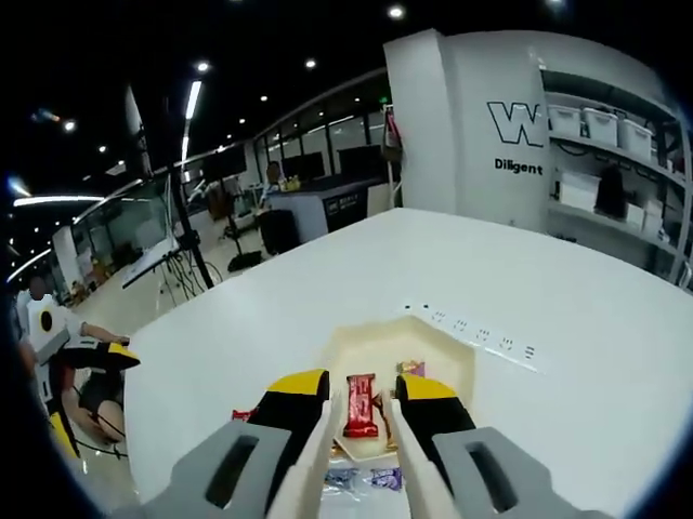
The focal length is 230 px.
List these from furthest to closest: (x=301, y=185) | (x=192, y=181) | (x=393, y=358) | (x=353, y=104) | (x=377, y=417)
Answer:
1. (x=192, y=181)
2. (x=353, y=104)
3. (x=301, y=185)
4. (x=393, y=358)
5. (x=377, y=417)

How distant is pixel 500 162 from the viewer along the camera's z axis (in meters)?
1.858

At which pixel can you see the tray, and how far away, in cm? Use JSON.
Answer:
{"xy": [444, 344], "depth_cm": 28.8}

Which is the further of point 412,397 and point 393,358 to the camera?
point 393,358

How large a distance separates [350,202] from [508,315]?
215.1 centimetres

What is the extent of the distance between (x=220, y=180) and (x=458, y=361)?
113.56 inches

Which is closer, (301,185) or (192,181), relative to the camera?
(301,185)

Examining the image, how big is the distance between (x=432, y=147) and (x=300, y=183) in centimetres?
161.8

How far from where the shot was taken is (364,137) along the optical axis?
3.308 m

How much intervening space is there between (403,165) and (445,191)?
1.893 feet

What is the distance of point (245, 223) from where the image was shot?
3953 mm

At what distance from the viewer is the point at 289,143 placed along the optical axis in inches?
175.75

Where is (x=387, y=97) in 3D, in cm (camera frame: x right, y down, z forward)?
(40.2, -258.2, 269.0)

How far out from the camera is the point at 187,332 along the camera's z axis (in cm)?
39.8

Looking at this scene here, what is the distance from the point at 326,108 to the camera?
11.340ft

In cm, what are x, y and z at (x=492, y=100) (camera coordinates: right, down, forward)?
(135.9, -175.9, 156.5)

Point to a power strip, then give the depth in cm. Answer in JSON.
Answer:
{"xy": [476, 324], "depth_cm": 33.7}

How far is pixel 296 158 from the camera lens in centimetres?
257.2

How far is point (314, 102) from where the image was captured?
11.121 ft
